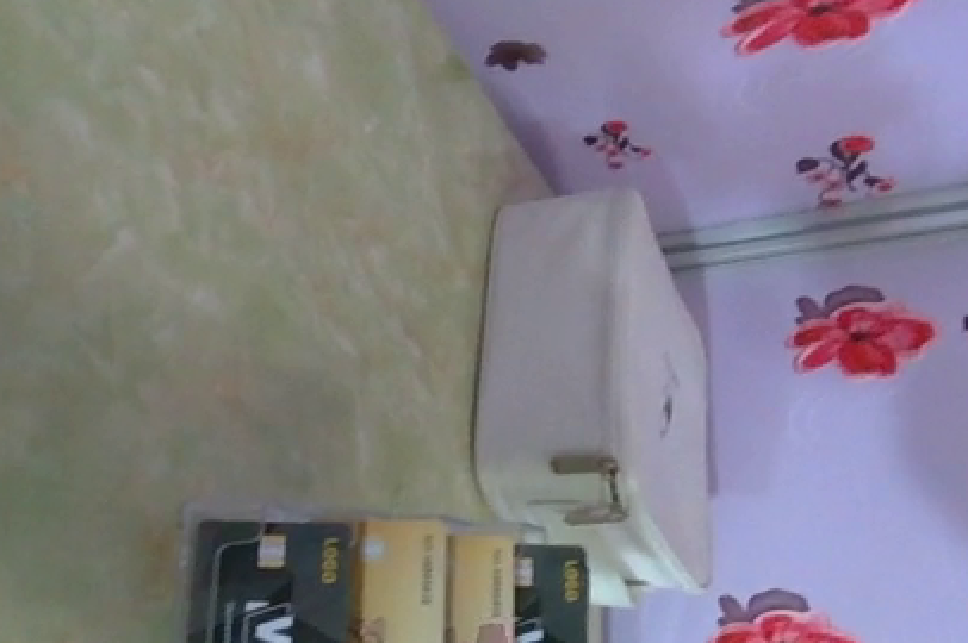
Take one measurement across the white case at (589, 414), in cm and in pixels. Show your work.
Real size ≈ 26.8 cm
Edges: (583, 197), (595, 599)
Apparent size = √((595 − 583)² + (599 − 197)²) = 402 px
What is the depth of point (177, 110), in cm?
34.7
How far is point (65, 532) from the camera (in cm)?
28.1
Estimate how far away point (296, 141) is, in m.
0.418
